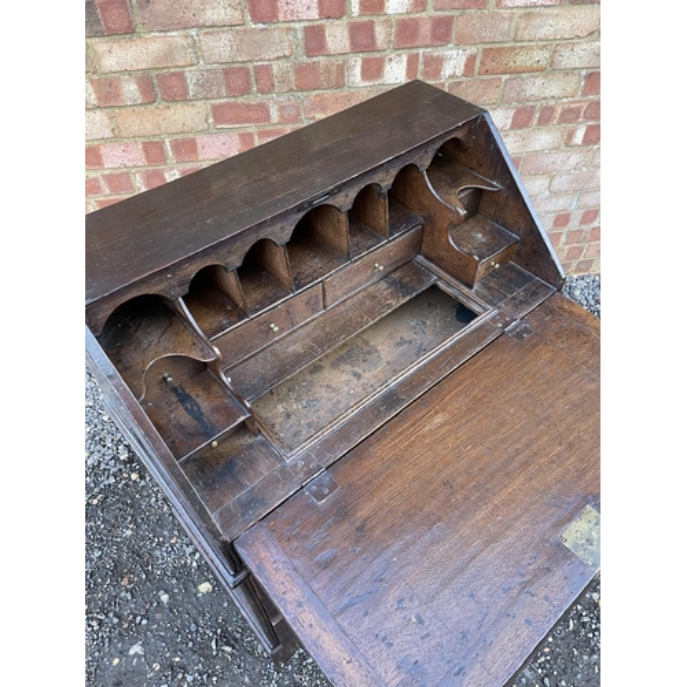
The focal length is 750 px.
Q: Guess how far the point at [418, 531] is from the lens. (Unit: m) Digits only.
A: 1.14
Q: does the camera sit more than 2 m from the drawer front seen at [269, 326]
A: No
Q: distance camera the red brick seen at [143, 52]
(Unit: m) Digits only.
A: 1.65
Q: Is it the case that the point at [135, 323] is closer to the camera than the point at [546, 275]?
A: Yes
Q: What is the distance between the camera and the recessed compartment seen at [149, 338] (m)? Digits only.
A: 1.17
